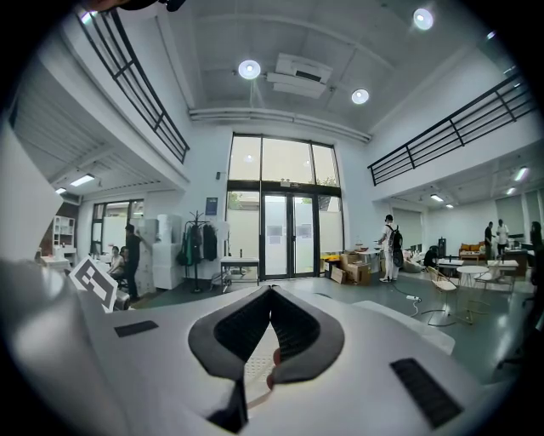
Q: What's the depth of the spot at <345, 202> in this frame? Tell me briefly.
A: Along the camera's viewing axis, the spot at <345, 202> is 11.4 feet out.
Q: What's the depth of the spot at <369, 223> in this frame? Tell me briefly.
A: Along the camera's viewing axis, the spot at <369, 223> is 11.3 feet out.
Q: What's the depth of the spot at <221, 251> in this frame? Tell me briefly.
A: Along the camera's viewing axis, the spot at <221, 251> is 8.7 feet out.
